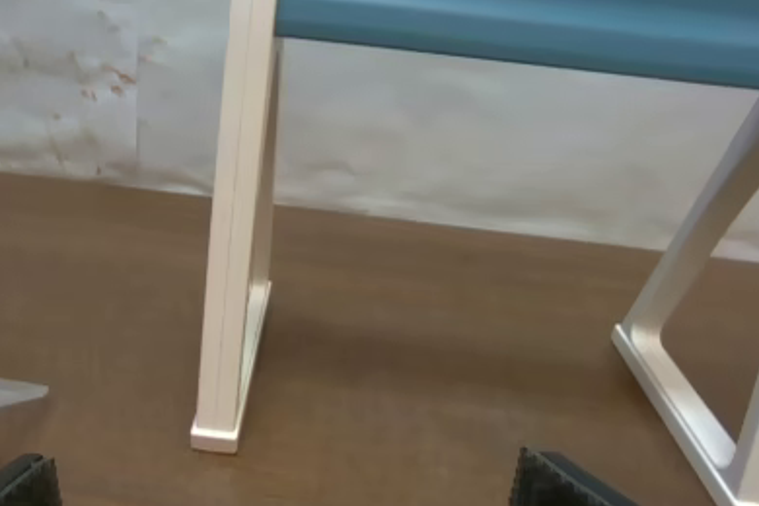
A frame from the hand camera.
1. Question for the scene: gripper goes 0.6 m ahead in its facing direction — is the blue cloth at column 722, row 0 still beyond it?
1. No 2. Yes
1
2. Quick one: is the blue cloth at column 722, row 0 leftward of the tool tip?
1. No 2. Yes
1
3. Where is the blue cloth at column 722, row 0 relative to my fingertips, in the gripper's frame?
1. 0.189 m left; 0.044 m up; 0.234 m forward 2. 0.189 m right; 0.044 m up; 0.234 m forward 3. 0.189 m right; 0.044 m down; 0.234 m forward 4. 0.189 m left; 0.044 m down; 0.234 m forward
2
